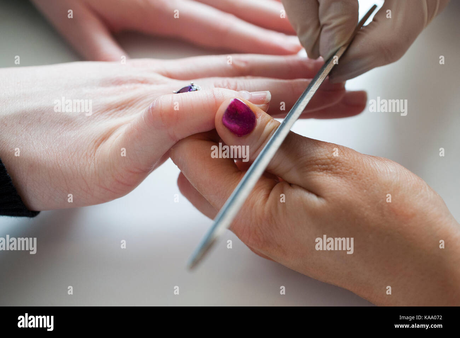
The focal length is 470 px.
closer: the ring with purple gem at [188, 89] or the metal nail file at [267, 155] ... the metal nail file
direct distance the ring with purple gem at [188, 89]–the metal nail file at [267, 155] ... 8 cm
